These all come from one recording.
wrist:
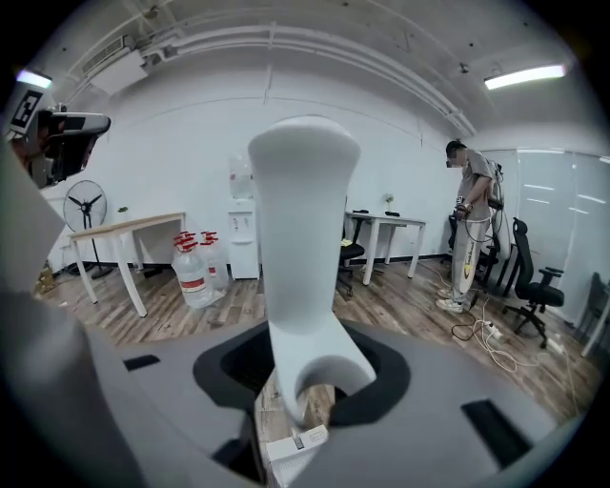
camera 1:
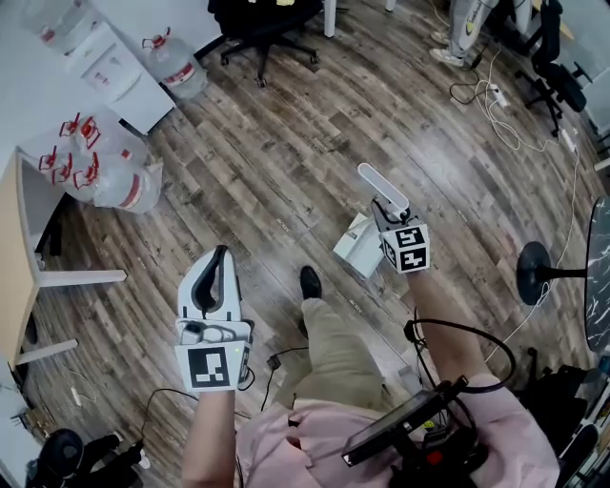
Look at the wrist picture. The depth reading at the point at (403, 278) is 1.59 m.
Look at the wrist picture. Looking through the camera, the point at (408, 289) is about 1.36 m away.
